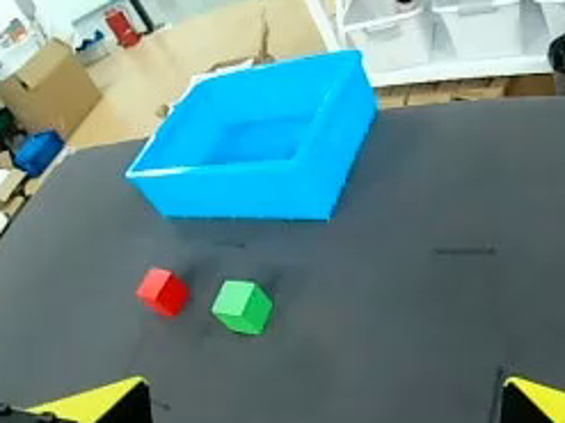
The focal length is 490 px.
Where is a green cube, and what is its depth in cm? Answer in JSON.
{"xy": [243, 307], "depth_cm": 34.7}
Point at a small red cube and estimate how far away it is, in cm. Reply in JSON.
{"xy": [161, 291], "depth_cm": 39.6}
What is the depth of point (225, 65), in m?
1.956
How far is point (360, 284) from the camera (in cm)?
35.8
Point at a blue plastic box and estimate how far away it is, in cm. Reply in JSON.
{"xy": [264, 140], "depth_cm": 54.3}
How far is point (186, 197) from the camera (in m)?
0.464
